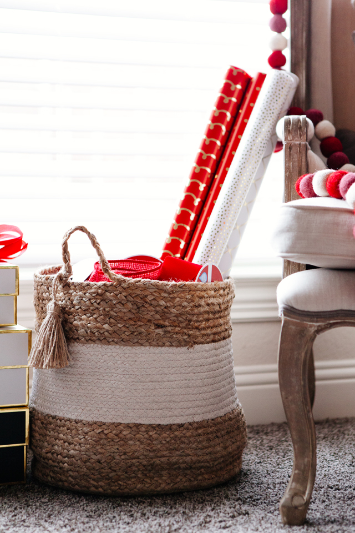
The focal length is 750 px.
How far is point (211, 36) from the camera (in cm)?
158.0
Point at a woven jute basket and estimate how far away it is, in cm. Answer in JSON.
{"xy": [132, 383], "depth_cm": 119.1}
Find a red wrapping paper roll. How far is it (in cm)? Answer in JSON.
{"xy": [226, 160], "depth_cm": 142.2}
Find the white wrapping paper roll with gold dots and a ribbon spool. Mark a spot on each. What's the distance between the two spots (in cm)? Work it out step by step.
White wrapping paper roll with gold dots: pixel (245, 165), depth ≈ 139.0 cm
Ribbon spool: pixel (128, 269), depth ≈ 128.2 cm
Gap across the image ≈ 28.3 cm
Depth gap = 139.0 - 128.2 = 10.8 cm
Distance = √(gap across the image² + depth gap²) = √(28.3² + 10.8²) = 30.3 cm
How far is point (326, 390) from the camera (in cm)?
161.5
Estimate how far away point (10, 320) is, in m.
1.238
